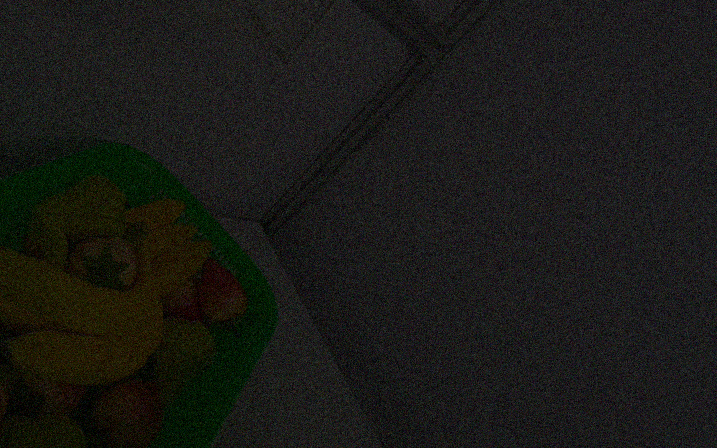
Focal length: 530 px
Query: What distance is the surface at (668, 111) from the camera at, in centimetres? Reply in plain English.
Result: 70.8 cm.
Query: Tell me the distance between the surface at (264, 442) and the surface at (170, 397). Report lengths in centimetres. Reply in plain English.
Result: ~14.8 cm
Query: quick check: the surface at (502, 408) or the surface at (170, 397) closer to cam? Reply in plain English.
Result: That would be the surface at (170, 397).
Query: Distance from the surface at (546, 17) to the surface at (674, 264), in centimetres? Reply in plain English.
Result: Somewhere around 33.4 cm.
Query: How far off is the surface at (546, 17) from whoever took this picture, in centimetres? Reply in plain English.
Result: 77.7 cm or so.
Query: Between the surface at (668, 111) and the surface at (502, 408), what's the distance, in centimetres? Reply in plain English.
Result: I get 40.1 cm.
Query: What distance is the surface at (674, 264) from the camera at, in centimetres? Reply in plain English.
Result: Estimated at 69.6 cm.
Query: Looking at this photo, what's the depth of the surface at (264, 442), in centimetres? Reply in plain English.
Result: Roughly 58.9 cm.
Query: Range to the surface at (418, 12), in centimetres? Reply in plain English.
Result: 71.4 cm from the camera.
